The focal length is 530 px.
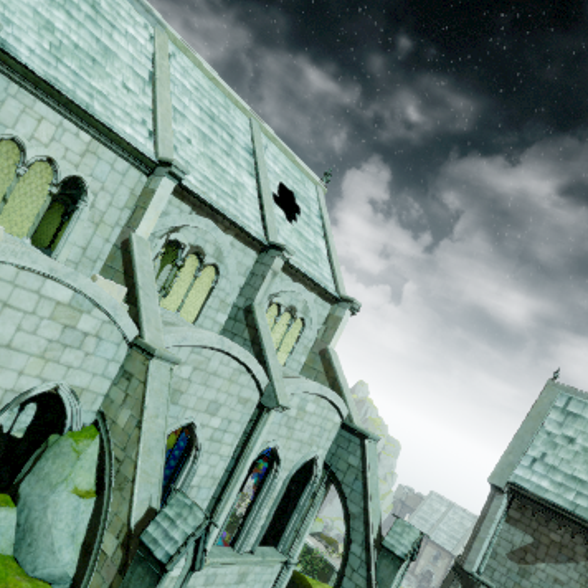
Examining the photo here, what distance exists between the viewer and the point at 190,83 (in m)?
21.5

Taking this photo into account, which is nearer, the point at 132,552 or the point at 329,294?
the point at 132,552

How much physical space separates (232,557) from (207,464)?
452 centimetres

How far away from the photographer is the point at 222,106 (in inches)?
910

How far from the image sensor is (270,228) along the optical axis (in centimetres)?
2166

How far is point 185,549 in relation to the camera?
34.8ft

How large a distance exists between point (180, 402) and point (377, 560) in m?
10.5

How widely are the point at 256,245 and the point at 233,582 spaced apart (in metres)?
13.2

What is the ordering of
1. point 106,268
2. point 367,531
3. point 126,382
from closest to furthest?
point 126,382 < point 106,268 < point 367,531

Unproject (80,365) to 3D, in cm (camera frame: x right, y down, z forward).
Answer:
(-539, 184, 1327)

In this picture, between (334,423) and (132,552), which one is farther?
(334,423)

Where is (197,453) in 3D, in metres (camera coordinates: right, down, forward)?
(-3.15, 5.23, 16.97)

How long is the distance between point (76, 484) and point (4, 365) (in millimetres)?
3382

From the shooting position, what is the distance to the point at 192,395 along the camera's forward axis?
1634 centimetres

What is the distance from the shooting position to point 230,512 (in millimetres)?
24961

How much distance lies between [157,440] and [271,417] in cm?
600

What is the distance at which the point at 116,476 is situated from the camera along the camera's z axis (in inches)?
496

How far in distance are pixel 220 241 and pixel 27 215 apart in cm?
1013

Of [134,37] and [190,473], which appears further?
[134,37]

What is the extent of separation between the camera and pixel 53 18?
51.8 ft

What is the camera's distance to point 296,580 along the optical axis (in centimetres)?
2319

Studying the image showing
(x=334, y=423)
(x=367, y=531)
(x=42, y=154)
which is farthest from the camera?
(x=334, y=423)

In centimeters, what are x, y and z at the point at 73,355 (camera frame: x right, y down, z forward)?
(-547, 157, 1308)
